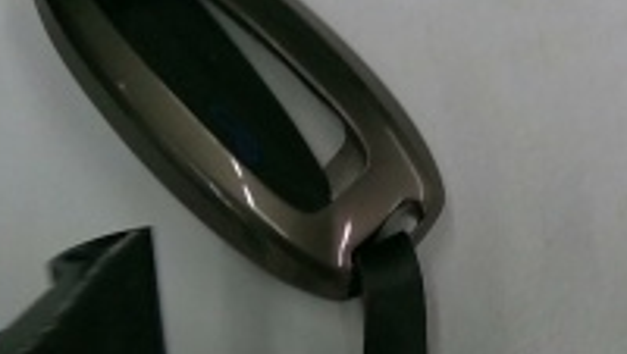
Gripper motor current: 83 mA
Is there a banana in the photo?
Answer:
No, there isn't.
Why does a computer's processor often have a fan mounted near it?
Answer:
The fan blows away heat so that the processor doesn't get too hot.
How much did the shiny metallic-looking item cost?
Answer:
The photo can't tell us that.
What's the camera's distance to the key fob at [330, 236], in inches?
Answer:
4.6 in
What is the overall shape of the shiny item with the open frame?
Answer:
A long, rounded oval.
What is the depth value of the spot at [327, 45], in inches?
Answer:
5.0 in
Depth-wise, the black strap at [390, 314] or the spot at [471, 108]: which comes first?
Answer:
the black strap at [390, 314]
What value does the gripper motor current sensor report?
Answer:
83 mA
